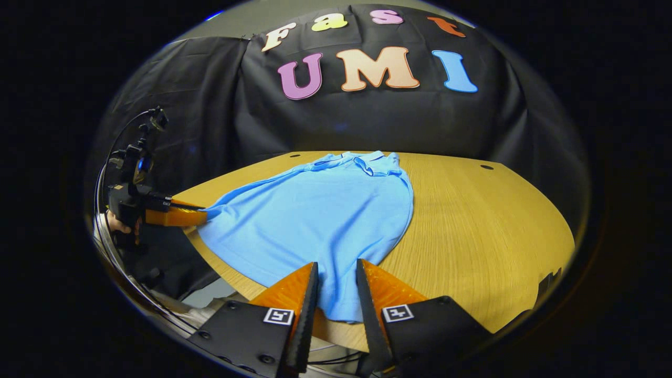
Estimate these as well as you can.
Say the depth of the spot at column 365, row 72. Report lengths in mm.
583
Give the depth of the spot at column 347, row 236 relative to the camera. Report lengths in mm.
210
Tell me how far it is between the spot at column 374, row 233 and the spot at column 365, row 72. Report lengths in mm.
802
Report the depth value at the spot at column 288, row 253. Report lengths in mm.
184
Need the farther of the spot at column 374, row 233 and the spot at column 304, row 301 from the camera.
spot at column 374, row 233
Distance of the spot at column 353, row 127 from the lens in mm?
749
what depth is the spot at column 389, row 93 at
Report lengths in mm.
599
The spot at column 288, row 253 is how far from the spot at column 353, row 127 in mm?
732
